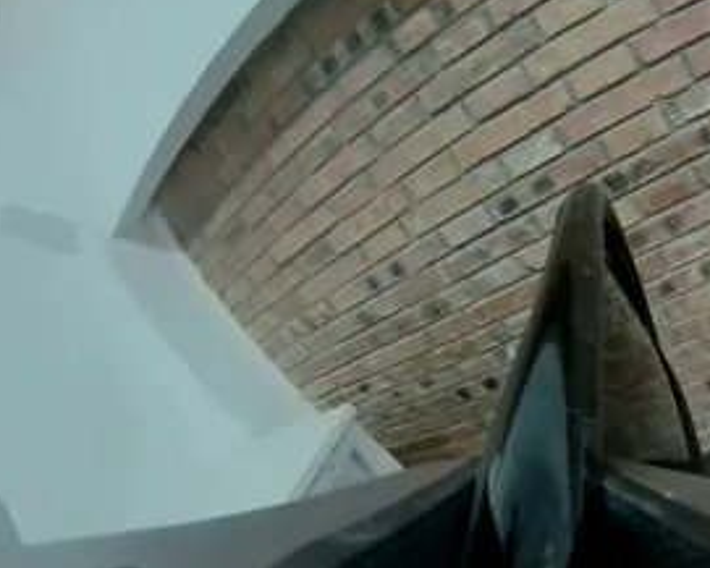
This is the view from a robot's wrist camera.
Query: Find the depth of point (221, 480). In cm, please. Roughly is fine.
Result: It's roughly 99 centimetres from the lens.
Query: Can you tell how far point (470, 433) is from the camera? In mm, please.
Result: It's about 979 millimetres away.
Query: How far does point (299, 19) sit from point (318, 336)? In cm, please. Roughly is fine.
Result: Approximately 72 centimetres.
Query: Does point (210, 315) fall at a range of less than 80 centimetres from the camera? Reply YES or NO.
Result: NO.
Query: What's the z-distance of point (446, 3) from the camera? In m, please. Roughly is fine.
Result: It's 0.56 metres away.
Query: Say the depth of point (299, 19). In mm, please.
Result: Close to 706 millimetres.
